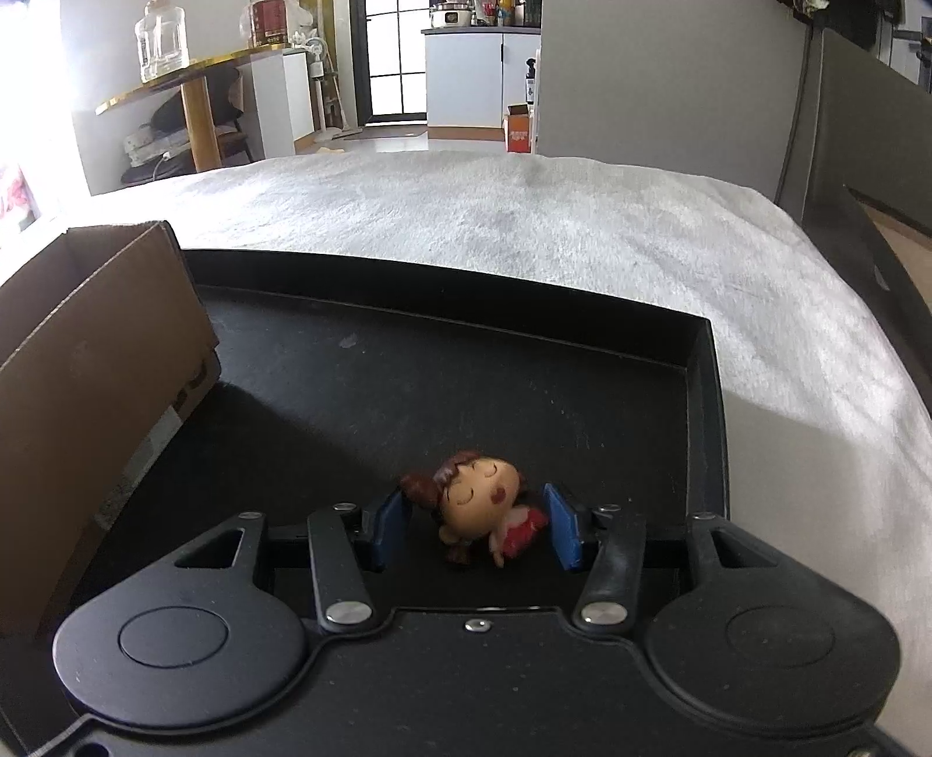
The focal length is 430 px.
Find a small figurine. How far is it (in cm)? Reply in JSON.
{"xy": [473, 490], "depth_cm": 12.7}
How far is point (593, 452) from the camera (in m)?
0.190
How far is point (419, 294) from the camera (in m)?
0.251
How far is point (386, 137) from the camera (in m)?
2.696
